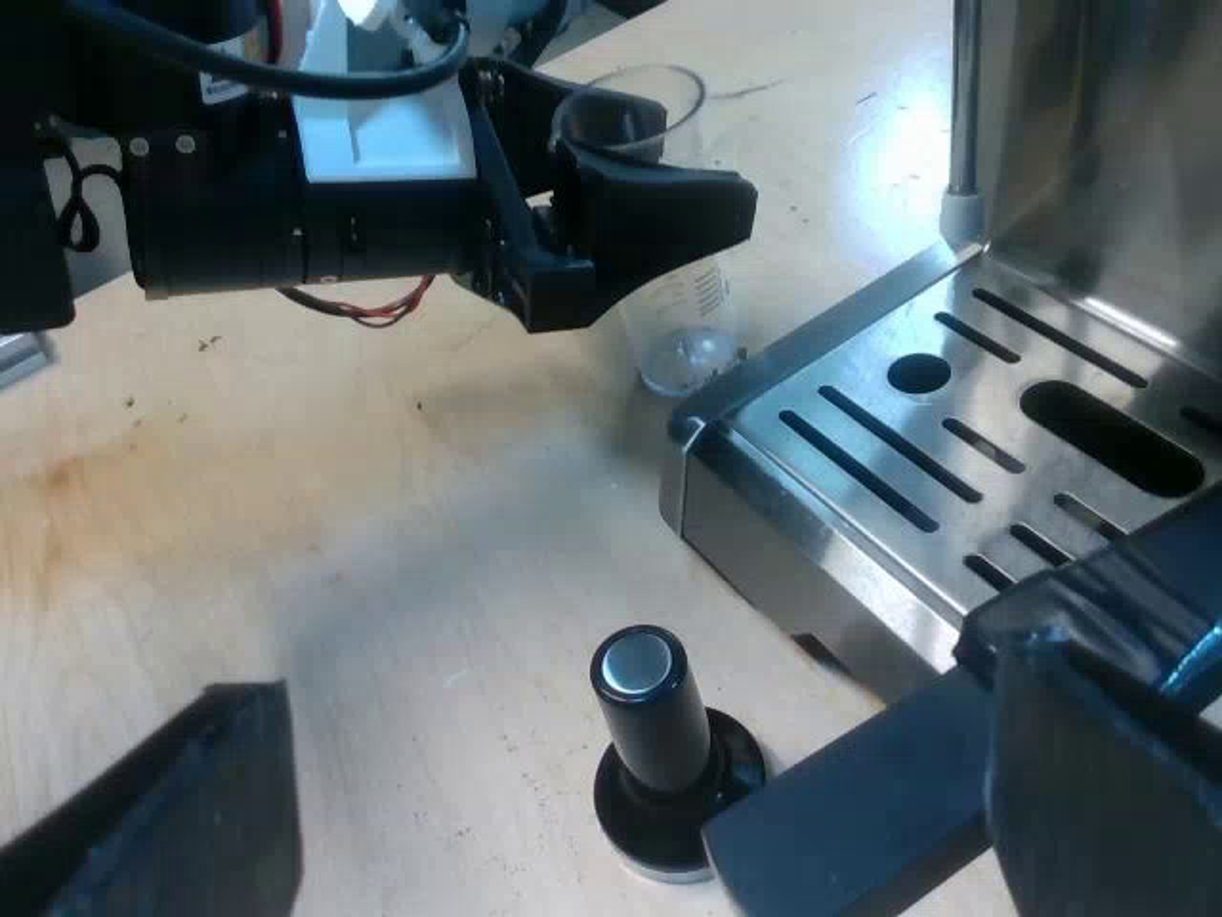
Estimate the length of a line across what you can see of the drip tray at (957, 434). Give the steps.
True size ≈ 13.8 cm
Edges: (739, 589), (1117, 326)
Size in the image = √((1117 - 739)² + (589 - 326)²) = 460 px
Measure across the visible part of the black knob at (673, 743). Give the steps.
True size ≈ 4.4 cm
Edges: (595, 804), (718, 710)
Size in the image = √((718 - 595)² + (804 - 710)²) = 155 px
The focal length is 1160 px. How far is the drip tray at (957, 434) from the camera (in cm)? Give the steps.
Distance from the camera = focal length × true size / size in the image = 1160 × 13.8 / 460 = 34.8 cm
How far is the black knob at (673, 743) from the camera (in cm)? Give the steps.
Distance from the camera = focal length × true size / size in the image = 1160 × 4.4 / 155 = 32.9 cm
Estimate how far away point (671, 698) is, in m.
0.284
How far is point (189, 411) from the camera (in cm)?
52.2
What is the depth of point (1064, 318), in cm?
35.9
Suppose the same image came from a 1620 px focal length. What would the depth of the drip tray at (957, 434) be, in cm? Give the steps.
Distance from the camera = focal length × true size / size in the image = 1620 × 13.8 / 460 = 48.6 cm
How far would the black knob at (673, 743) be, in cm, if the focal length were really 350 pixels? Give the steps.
Distance from the camera = focal length × true size / size in the image = 350 × 4.4 / 155 = 9.9 cm
